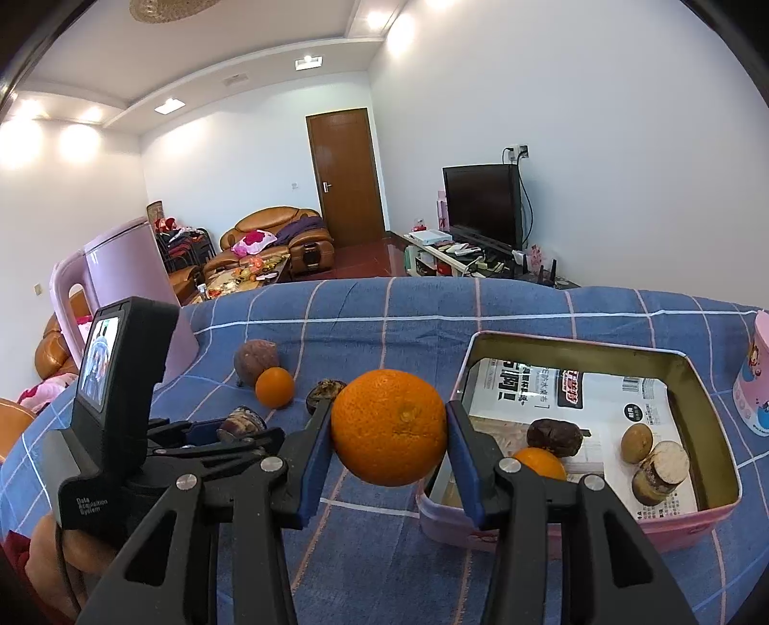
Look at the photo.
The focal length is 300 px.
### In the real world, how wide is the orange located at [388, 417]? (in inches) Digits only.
1.6

